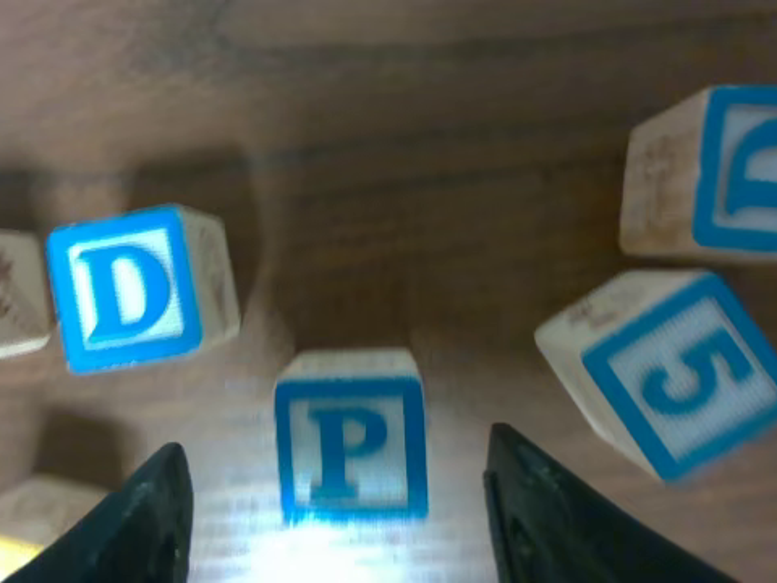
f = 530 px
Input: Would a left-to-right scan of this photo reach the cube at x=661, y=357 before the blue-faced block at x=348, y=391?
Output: no
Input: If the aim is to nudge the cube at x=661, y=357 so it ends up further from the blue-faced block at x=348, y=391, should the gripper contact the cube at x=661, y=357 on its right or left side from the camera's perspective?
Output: left
